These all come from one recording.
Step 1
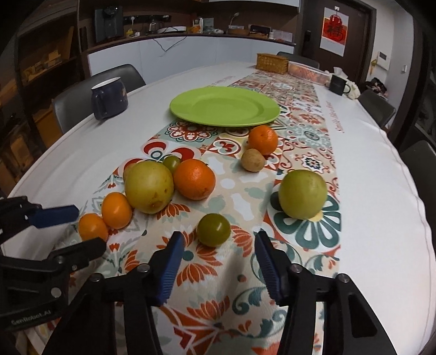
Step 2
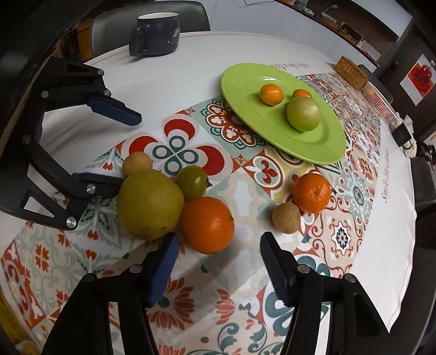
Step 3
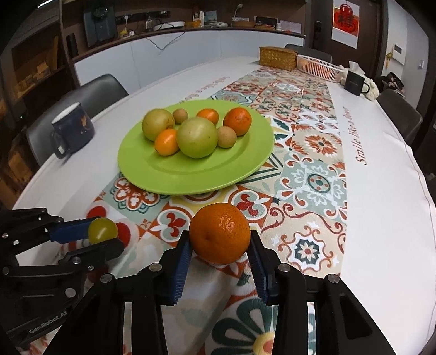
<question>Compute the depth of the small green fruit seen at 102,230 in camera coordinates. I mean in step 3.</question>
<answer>about 0.112 m</answer>
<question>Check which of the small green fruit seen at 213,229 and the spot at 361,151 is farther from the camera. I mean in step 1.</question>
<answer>the spot at 361,151</answer>
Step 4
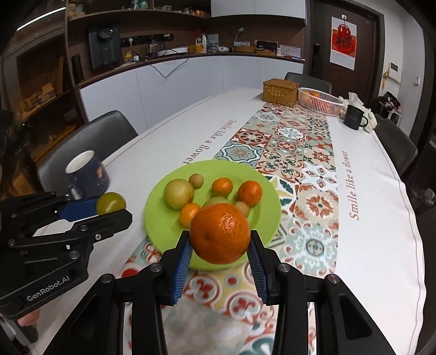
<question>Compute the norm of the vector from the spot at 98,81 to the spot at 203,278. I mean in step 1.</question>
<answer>about 0.642 m</answer>
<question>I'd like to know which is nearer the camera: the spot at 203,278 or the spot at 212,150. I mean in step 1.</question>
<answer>the spot at 203,278</answer>
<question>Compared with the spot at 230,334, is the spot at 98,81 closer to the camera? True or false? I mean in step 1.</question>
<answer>false</answer>
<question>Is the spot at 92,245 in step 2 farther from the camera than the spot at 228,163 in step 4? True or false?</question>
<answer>false</answer>
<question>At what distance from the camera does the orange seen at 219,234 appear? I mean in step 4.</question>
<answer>about 0.088 m</answer>
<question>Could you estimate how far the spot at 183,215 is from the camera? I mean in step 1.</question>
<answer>about 0.162 m</answer>
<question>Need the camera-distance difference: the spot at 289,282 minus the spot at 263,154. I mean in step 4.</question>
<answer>about -0.345 m</answer>
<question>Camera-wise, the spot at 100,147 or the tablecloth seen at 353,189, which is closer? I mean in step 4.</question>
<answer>the tablecloth seen at 353,189</answer>
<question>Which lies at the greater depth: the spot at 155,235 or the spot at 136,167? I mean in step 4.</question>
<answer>the spot at 136,167</answer>
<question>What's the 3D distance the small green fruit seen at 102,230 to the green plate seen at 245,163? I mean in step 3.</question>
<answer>about 0.155 m</answer>
